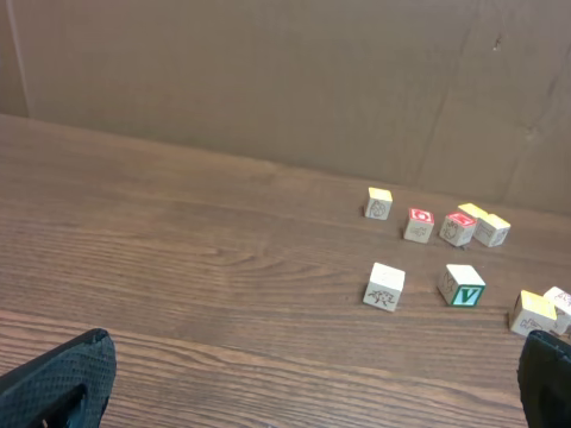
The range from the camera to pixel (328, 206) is 52 cm.
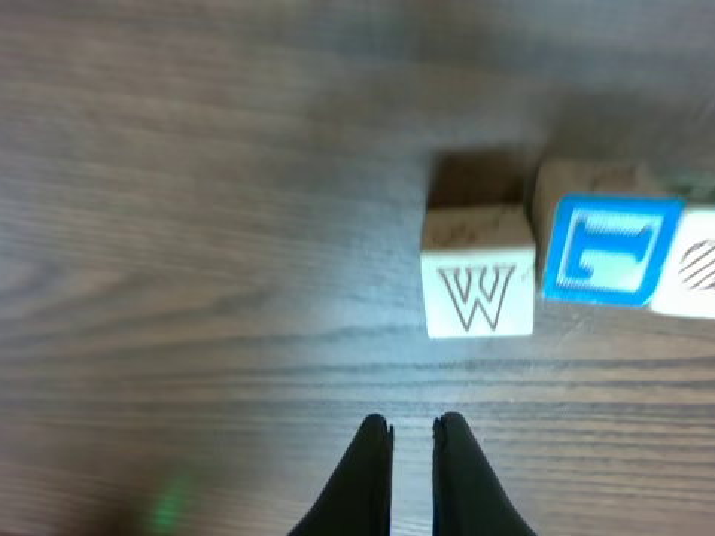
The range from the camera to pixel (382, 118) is 14 cm.
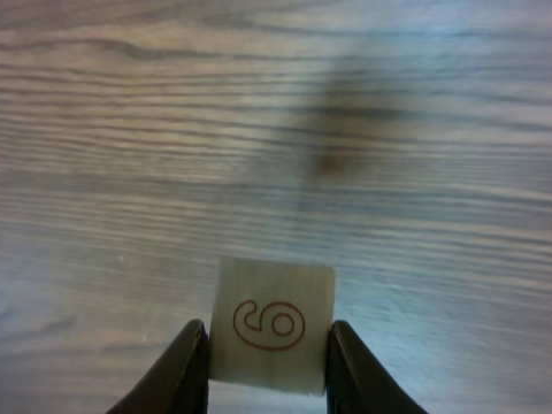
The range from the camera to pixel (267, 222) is 18 cm.
